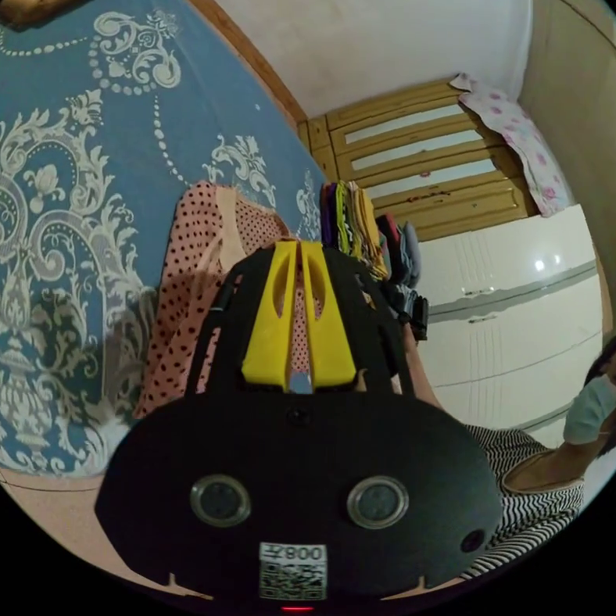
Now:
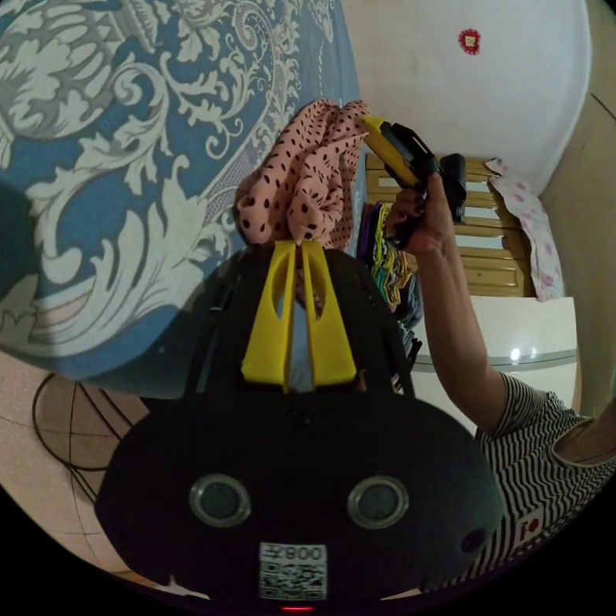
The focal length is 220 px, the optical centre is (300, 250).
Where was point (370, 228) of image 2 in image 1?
[330, 216]
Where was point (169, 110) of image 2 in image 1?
[61, 383]
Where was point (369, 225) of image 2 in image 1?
[328, 212]
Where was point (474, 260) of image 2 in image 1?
[467, 191]
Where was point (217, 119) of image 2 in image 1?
[80, 356]
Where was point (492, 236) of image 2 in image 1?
[479, 159]
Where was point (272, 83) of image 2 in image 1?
[97, 265]
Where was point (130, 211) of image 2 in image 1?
[84, 429]
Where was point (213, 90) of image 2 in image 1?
[65, 344]
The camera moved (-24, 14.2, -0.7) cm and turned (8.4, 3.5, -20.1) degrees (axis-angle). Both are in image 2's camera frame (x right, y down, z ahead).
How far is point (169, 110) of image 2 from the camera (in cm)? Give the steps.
Match in image 1: (61, 383)
Lens distortion: too large to triangulate
Estimated depth ≈ 9.7 cm
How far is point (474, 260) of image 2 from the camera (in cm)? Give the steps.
Match in image 1: (467, 191)
Lens distortion: too large to triangulate
Estimated depth ≈ 175.8 cm
